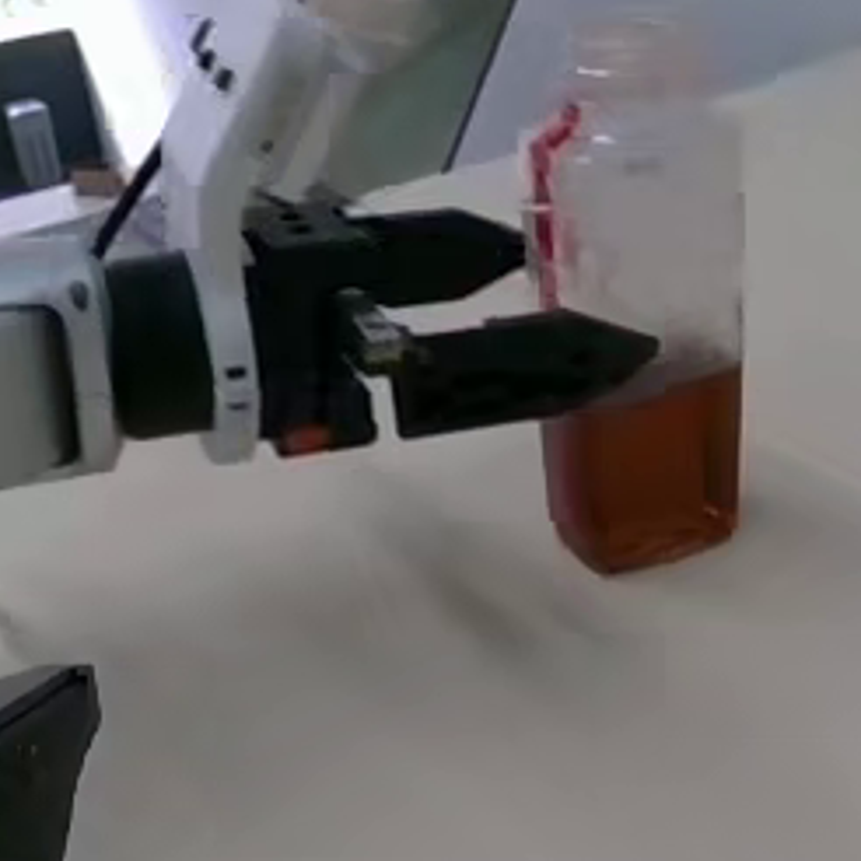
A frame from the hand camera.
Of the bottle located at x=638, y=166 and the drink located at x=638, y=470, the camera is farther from the drink.
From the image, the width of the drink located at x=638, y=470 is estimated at 0.057 m.
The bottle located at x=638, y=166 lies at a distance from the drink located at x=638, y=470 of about 0.089 m.
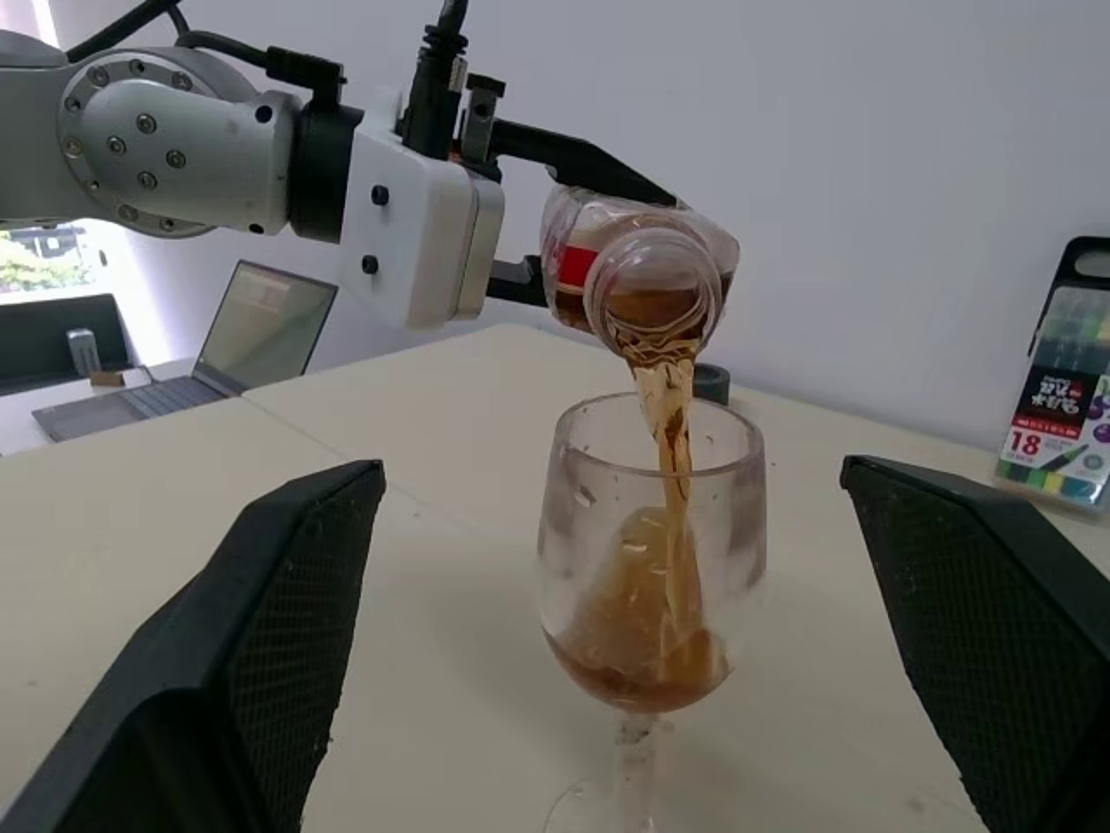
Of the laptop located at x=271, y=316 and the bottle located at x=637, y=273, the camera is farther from the laptop.
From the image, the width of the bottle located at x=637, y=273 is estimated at 0.057 m.
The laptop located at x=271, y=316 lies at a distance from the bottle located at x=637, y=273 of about 0.909 m.
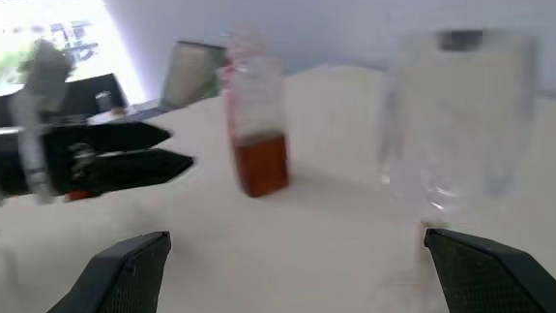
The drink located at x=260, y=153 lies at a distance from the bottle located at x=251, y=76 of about 0.075 m.
